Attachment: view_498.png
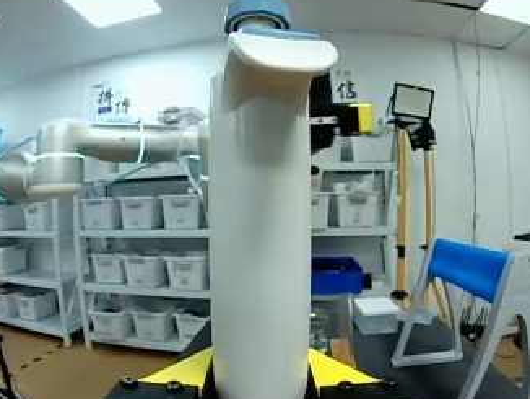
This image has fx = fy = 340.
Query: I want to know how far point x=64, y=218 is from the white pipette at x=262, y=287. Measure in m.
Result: 3.13 m
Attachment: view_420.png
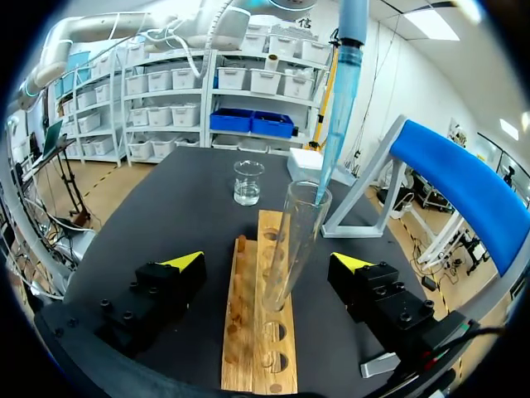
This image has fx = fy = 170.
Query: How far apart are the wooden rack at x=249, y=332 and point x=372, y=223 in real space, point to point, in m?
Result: 0.39 m
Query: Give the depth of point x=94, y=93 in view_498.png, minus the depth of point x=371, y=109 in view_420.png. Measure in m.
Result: 0.97 m
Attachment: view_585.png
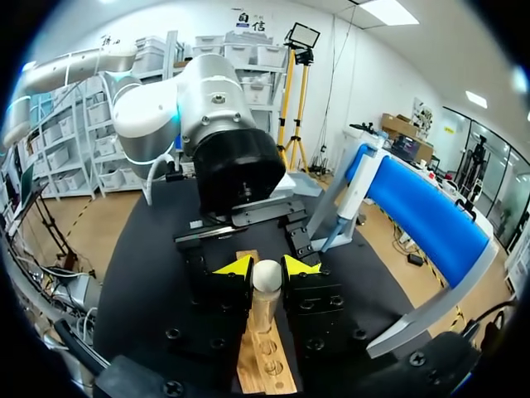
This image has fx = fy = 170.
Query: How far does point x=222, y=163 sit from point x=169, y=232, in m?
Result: 0.40 m
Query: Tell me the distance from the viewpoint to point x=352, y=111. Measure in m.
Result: 2.35 m
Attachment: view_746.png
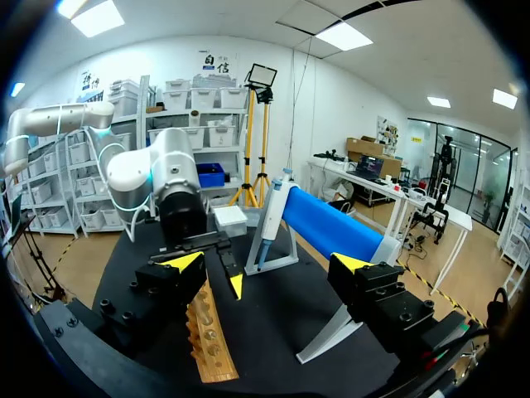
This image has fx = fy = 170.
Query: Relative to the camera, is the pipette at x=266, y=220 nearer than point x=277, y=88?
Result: Yes
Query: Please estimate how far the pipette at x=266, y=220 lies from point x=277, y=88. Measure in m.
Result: 2.52 m
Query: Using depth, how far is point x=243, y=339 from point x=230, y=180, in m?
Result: 1.85 m
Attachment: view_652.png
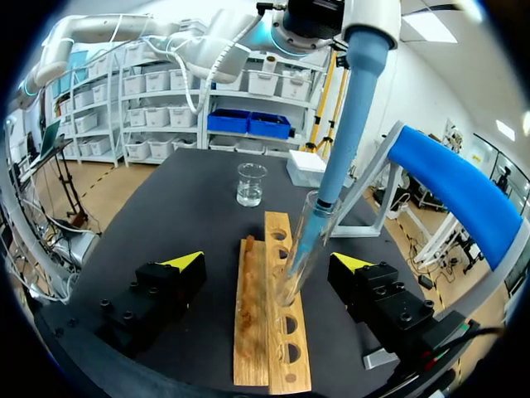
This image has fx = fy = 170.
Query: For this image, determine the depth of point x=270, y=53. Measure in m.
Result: 1.30 m
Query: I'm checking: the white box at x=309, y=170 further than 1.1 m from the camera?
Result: No
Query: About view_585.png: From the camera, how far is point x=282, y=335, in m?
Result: 0.23 m
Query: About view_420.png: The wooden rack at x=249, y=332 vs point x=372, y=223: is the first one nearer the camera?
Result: Yes
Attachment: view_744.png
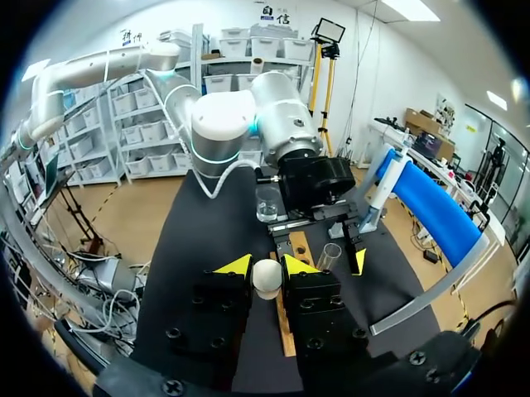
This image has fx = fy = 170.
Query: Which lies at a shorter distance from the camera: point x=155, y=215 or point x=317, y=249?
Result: Point x=317, y=249
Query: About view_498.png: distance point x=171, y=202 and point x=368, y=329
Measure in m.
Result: 1.75 m
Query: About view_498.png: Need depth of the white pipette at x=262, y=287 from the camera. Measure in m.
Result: 0.11 m
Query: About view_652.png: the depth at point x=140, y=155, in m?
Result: 1.71 m
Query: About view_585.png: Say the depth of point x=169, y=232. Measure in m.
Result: 0.40 m
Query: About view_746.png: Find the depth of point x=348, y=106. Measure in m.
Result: 2.84 m
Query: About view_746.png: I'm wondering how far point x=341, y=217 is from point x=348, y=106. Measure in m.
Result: 3.46 m
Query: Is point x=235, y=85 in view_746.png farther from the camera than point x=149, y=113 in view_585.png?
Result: Yes
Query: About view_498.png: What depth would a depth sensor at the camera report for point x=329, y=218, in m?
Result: 2.24 m
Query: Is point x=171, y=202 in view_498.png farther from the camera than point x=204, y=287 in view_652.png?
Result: Yes
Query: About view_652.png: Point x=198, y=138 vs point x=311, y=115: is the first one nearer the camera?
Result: Yes
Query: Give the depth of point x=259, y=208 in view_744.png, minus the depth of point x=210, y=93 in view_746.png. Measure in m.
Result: -1.08 m
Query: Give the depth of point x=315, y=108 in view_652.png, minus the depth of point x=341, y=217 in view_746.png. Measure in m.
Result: 1.38 m
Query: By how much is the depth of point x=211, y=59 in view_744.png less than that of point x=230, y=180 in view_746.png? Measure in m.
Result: 0.77 m
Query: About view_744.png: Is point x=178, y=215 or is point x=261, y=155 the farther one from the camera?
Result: Point x=261, y=155
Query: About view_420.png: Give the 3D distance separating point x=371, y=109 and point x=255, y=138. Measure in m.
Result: 1.73 m
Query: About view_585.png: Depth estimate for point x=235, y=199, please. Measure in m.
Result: 0.14 m
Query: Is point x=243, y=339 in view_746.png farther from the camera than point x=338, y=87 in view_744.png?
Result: No
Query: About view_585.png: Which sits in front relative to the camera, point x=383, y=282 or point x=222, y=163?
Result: Point x=222, y=163
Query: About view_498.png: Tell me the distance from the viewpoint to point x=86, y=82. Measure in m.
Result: 2.98 m
